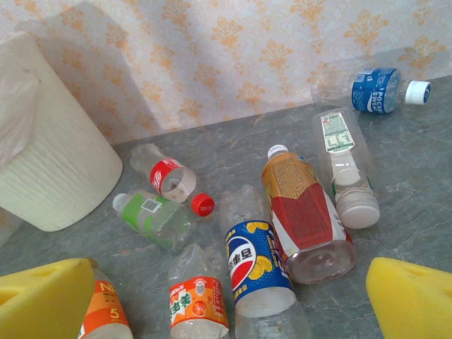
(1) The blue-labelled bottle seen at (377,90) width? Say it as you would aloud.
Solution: six centimetres
